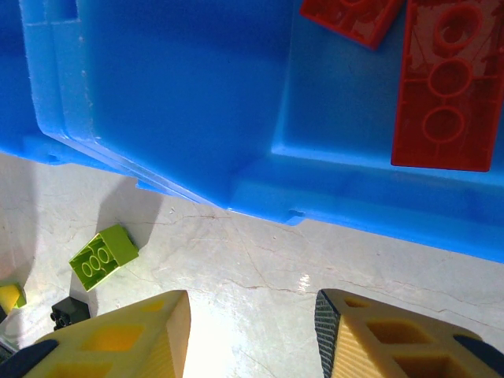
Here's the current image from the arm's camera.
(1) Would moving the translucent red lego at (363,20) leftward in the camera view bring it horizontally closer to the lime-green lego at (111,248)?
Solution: yes
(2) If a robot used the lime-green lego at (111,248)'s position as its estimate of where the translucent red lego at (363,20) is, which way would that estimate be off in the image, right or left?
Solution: left
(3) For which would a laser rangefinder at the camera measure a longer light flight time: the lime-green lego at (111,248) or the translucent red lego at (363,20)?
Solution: the lime-green lego
